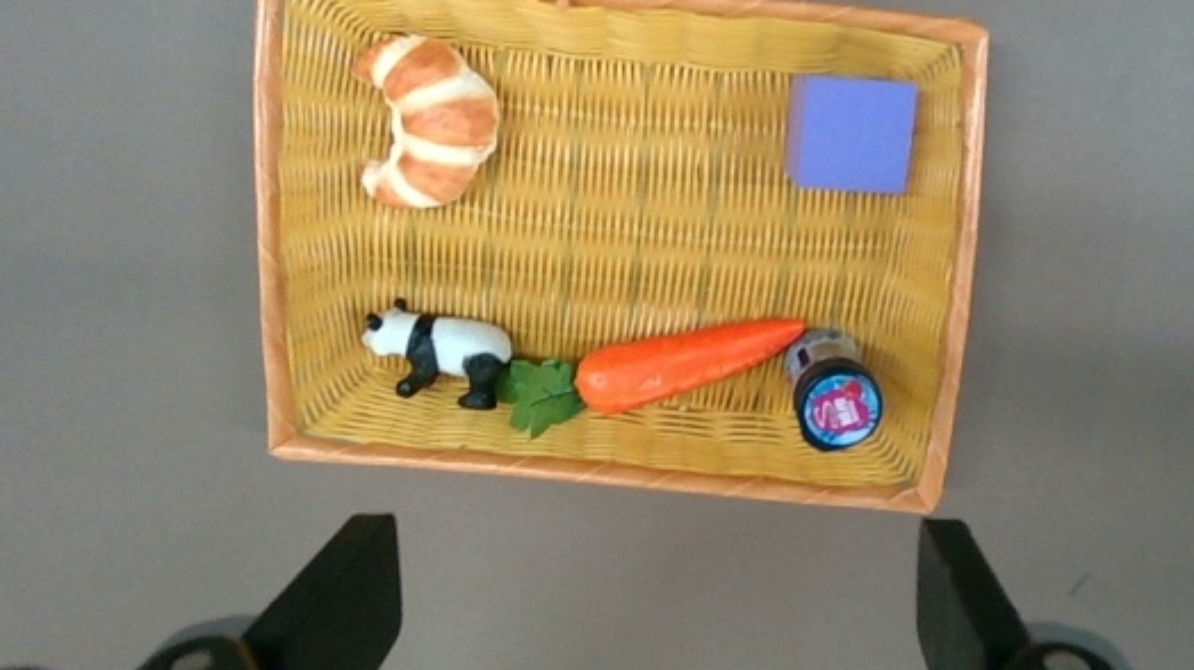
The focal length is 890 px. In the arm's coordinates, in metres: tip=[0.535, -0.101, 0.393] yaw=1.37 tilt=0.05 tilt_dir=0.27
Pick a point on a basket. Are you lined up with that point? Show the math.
Basket: at (632, 210)
Where the gripper would land: (684, 257)
Error right in the image ≈ -0.033 m
Error up in the image ≈ 0.030 m
Image right, in the arm's axes = (cos(yaw), sin(yaw)) = (cos(1.37), sin(1.37)) = (0.199, 0.980)
Image up, in the arm's axes = (-sin(yaw), cos(yaw)) = (-0.980, 0.199)
Move = error right × image right + error up × image up = -0.033 × (0.199, 0.980) + 0.030 × (-0.980, 0.199) = (-0.036, -0.026) m
New position = tip + move = (0.535, -0.101) + (-0.036, -0.026) = (0.499, -0.127) m
Distance to move = √((-0.036)² + (-0.026)²) = 0.044 m
Lined up (within 0.02 m)? 0.044 ≥ 0.02, so no
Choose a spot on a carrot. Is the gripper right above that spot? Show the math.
Carrot: at (623, 377)
Where the gripper would land: (684, 257)
Error right in the image ≈ -0.038 m
Error up in the image ≈ -0.067 m
Image right, in the arm's axes = (cos(yaw), sin(yaw)) = (cos(1.37), sin(1.37)) = (0.199, 0.980)
Image up, in the arm's axes = (-sin(yaw), cos(yaw)) = (-0.980, 0.199)
Move = error right × image right + error up × image up = -0.038 × (0.199, 0.980) + (-0.067) × (-0.980, 0.199) = (0.058, -0.051) m
New position = tip + move = (0.535, -0.101) + (0.058, -0.051) = (0.593, -0.152) m
Distance to move = √(0.058² + (-0.051)²) = 0.077 m
Lined up (within 0.02 m)? 0.077 ≥ 0.02, so no
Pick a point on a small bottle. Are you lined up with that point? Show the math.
Small bottle: at (835, 393)
Where the gripper would land: (684, 257)
Error right in the image ≈ 0.080 m
Error up in the image ≈ -0.064 m
Image right, in the arm's axes = (cos(yaw), sin(yaw)) = (cos(1.37), sin(1.37)) = (0.199, 0.980)
Image up, in the arm's axes = (-sin(yaw), cos(yaw)) = (-0.980, 0.199)
Move = error right × image right + error up × image up = 0.080 × (0.199, 0.980) + (-0.064) × (-0.980, 0.199) = (0.079, 0.066) m
New position = tip + move = (0.535, -0.101) + (0.079, 0.066) = (0.614, -0.035) m
Distance to move = √(0.079² + 0.066²) = 0.103 m
Lined up (within 0.02 m)? 0.103 ≥ 0.02, so no
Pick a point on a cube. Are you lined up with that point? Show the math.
Cube: at (851, 126)
Where the gripper would land: (684, 257)
Error right in the image ≈ 0.093 m
Error up in the image ≈ 0.079 m
Image right, in the arm's axes = (cos(yaw), sin(yaw)) = (cos(1.37), sin(1.37)) = (0.199, 0.980)
Image up, in the arm's axes = (-sin(yaw), cos(yaw)) = (-0.980, 0.199)
Move = error right × image right + error up × image up = 0.093 × (0.199, 0.980) + 0.079 × (-0.980, 0.199) = (-0.059, 0.107) m
New position = tip + move = (0.535, -0.101) + (-0.059, 0.107) = (0.476, 0.006) m
Distance to move = √((-0.059)² + 0.107²) = 0.122 m
Lined up (within 0.02 m)? 0.122 ≥ 0.02, so no
